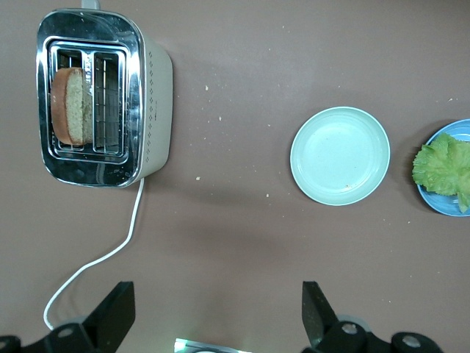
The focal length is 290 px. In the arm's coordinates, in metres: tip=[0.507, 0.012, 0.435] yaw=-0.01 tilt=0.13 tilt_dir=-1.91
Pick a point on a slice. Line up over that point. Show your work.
Slice: pixel (70, 97)
Where the gripper would land: (241, 164)
Offset right in the image ≈ -0.214 m
Offset up in the image ≈ 0.127 m
Image right, in the arm's axes = (cos(yaw), sin(yaw)) = (cos(-0.01), sin(-0.01)) = (1.000, -0.010)
Image up, in the arm's axes = (-sin(yaw), cos(yaw)) = (0.010, 1.000)
Move = offset right * image right + offset up * image up = -0.214 * (1.000, -0.010) + 0.127 * (0.010, 1.000) = (-0.213, 0.129) m
New position = tip + move = (0.507, 0.012) + (-0.213, 0.129) = (0.294, 0.141) m
Distance to move = sqrt((-0.213)^2 + 0.129^2) = 0.249 m
Already lined up (within 0.02 m)? 0.249 >= 0.02, so no
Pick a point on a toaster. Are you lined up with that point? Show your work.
Toaster: pixel (128, 69)
Where the gripper would land: (241, 164)
Offset right in the image ≈ -0.149 m
Offset up in the image ≈ 0.165 m
Image right, in the arm's axes = (cos(yaw), sin(yaw)) = (cos(-0.01), sin(-0.01)) = (1.000, -0.010)
Image up, in the arm's axes = (-sin(yaw), cos(yaw)) = (0.010, 1.000)
Move = offset right * image right + offset up * image up = -0.149 * (1.000, -0.010) + 0.165 * (0.010, 1.000) = (-0.147, 0.166) m
New position = tip + move = (0.507, 0.012) + (-0.147, 0.166) = (0.360, 0.178) m
Distance to move = sqrt((-0.147)^2 + 0.166^2) = 0.222 m
Lined up (within 0.02 m)? 0.222 >= 0.02, so no
